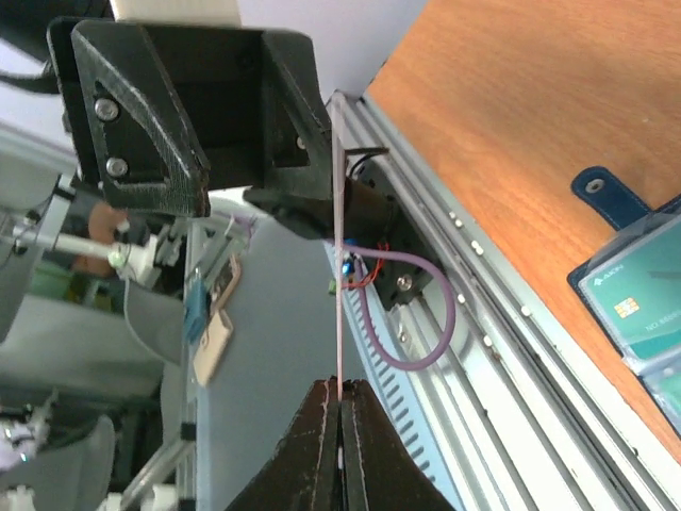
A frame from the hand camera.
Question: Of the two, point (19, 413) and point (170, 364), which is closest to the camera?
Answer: point (170, 364)

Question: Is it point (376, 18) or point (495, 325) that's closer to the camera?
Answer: point (495, 325)

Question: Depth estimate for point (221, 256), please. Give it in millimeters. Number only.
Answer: 824

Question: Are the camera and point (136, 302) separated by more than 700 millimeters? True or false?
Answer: True.

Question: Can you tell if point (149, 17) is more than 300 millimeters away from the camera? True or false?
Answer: False.

